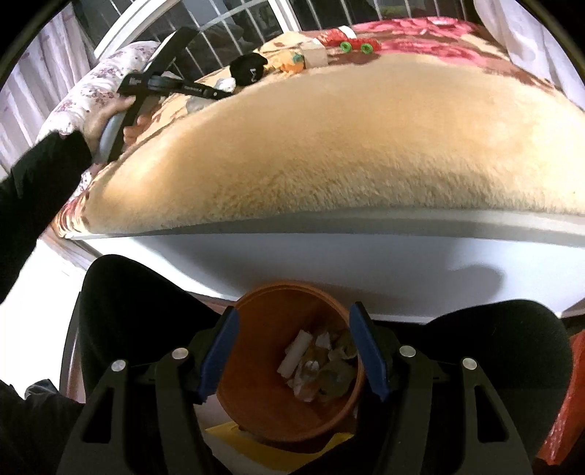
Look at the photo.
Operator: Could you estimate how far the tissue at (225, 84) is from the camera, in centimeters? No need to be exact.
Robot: Somewhere near 25 cm.
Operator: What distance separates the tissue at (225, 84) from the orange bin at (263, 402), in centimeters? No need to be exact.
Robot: The distance is about 53 cm.
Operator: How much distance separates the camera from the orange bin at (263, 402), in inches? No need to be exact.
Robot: That's 14 in.
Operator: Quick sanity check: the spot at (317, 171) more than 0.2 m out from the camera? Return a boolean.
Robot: false
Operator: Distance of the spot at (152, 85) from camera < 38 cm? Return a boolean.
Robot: true
